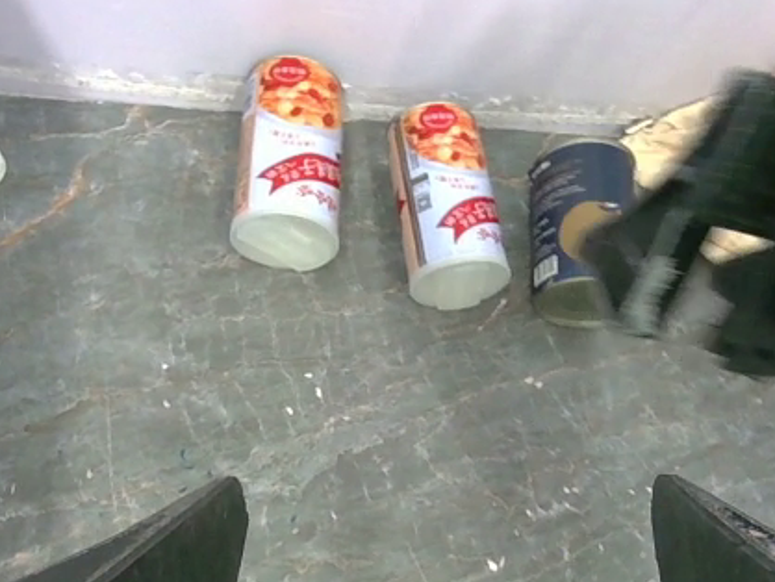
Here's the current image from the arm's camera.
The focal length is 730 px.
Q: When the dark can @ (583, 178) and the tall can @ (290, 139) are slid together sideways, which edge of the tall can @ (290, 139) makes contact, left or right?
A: Right.
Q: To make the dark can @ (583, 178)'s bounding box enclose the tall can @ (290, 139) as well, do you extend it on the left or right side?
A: Left.
